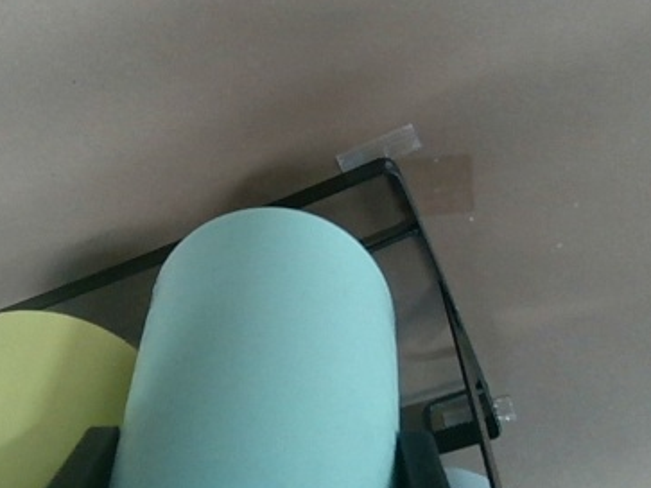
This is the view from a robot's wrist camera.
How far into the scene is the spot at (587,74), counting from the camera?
24.2 cm.
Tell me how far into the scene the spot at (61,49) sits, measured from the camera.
23.8 cm.
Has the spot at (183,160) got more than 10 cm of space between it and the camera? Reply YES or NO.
YES.
